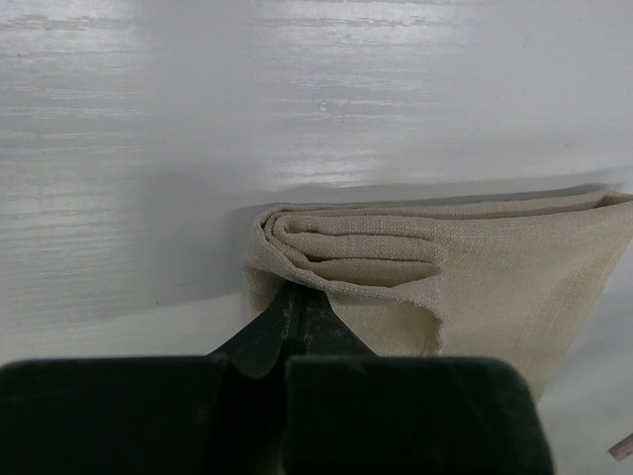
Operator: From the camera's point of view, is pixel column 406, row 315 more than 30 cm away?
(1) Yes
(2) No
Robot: (2) No
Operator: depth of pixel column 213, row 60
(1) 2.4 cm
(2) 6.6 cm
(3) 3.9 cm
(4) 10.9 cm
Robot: (4) 10.9 cm
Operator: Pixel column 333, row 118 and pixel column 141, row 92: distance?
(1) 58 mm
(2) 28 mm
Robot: (1) 58 mm
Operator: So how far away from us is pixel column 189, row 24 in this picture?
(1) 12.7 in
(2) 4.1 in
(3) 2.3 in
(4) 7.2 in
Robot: (2) 4.1 in
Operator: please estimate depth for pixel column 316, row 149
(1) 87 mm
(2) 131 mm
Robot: (2) 131 mm
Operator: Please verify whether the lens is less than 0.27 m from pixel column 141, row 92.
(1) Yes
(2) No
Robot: (1) Yes
